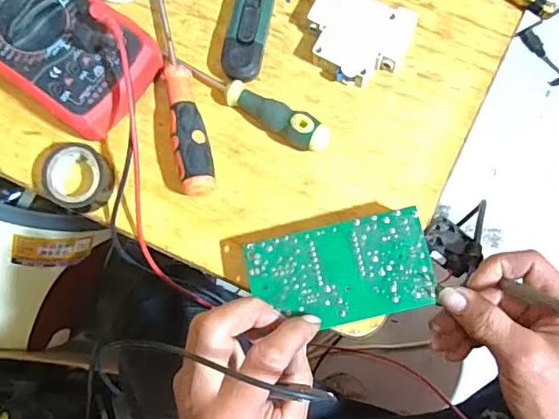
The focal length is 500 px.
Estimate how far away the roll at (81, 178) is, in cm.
36.7
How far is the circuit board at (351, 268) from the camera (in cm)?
34.5
